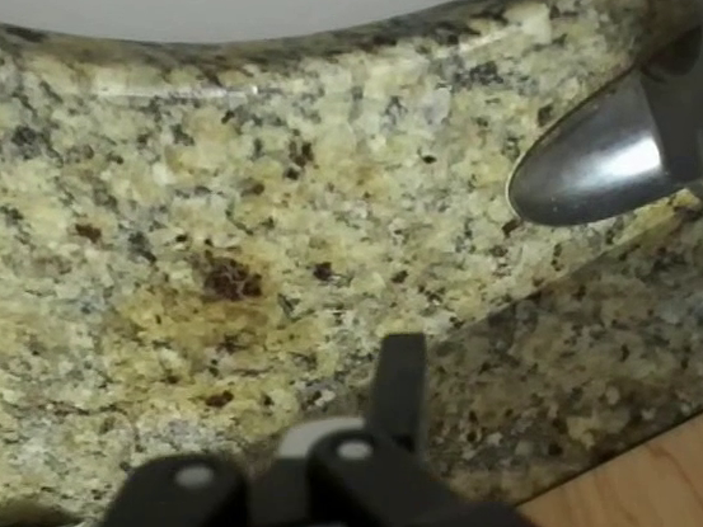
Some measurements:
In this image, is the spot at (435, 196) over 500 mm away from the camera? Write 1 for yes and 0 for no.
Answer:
0
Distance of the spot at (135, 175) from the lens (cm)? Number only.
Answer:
30
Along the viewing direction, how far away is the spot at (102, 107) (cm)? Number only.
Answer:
28
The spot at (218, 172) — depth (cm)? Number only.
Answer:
30
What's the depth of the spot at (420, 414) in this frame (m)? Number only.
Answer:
0.13
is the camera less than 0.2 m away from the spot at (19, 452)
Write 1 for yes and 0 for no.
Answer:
0
